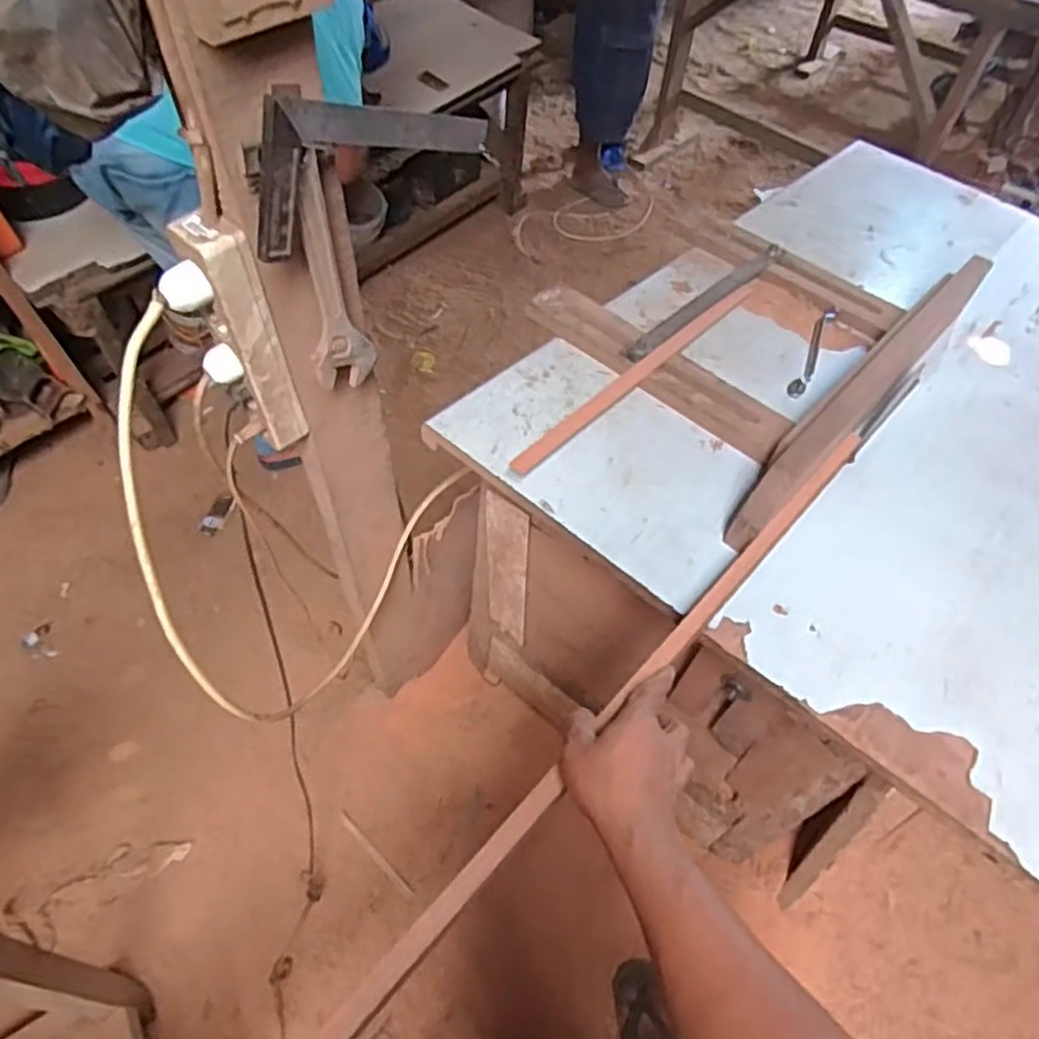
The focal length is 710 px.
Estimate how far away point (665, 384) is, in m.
0.921
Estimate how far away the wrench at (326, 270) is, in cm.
62.6
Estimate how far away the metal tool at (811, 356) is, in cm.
98.4
